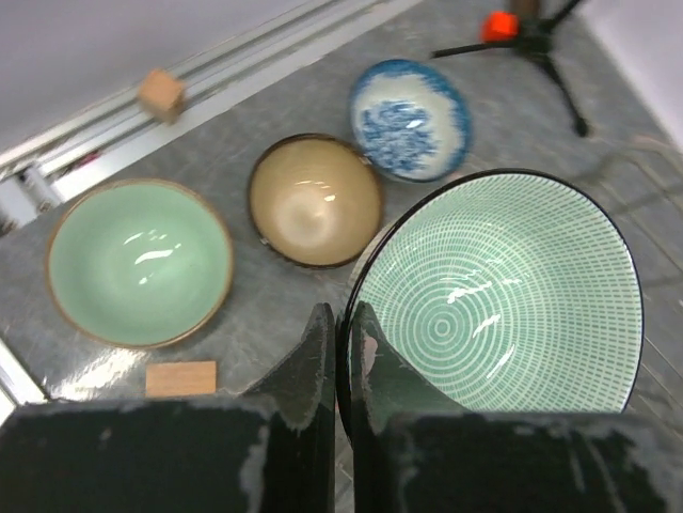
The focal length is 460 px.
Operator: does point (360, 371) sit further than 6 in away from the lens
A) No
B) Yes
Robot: A) No
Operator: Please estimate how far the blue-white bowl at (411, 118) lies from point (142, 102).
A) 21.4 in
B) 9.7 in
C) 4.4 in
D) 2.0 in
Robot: B) 9.7 in
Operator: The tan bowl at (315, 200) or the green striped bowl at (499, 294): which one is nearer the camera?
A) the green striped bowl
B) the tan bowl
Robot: A) the green striped bowl
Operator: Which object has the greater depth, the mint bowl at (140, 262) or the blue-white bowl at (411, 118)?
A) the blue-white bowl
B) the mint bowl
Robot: A) the blue-white bowl
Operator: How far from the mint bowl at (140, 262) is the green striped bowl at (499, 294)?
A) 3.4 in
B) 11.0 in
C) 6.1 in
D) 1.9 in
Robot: B) 11.0 in
